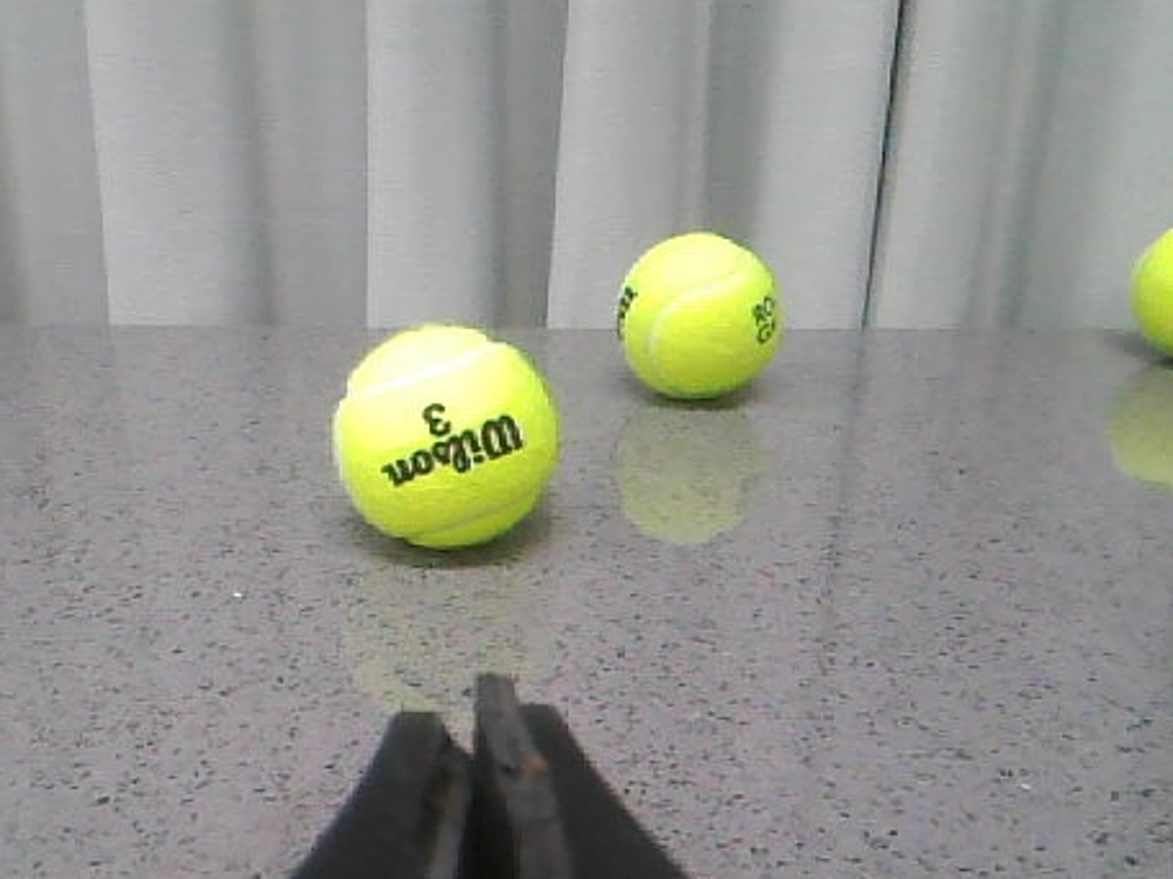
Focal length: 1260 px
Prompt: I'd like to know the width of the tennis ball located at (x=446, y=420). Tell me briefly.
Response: 2.7 in, roughly.

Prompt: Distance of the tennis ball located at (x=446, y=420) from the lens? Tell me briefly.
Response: 14.7 in from the camera.

